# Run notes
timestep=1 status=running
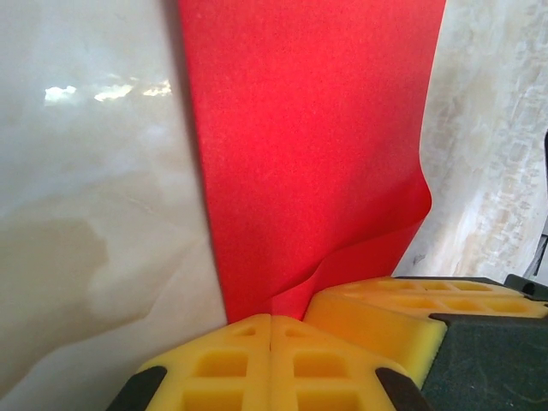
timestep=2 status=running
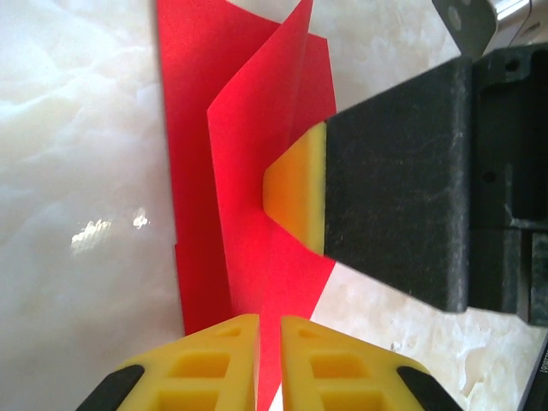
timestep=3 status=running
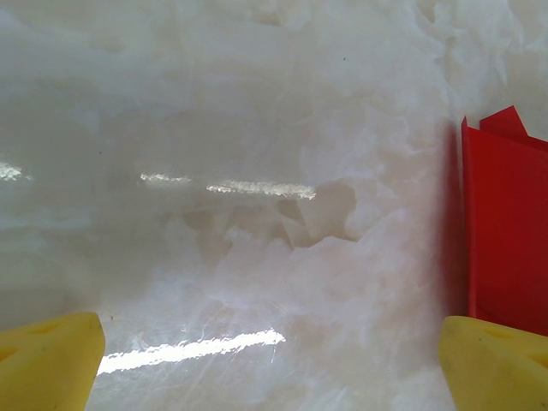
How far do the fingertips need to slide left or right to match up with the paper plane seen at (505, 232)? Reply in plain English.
About 12.9cm to the right, I think.
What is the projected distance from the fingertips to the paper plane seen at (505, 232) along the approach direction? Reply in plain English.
9.1cm more.
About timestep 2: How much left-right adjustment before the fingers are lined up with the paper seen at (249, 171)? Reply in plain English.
That's 0.9cm to the left.
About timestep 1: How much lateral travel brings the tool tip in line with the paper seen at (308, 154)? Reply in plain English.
That's 0.9cm to the right.
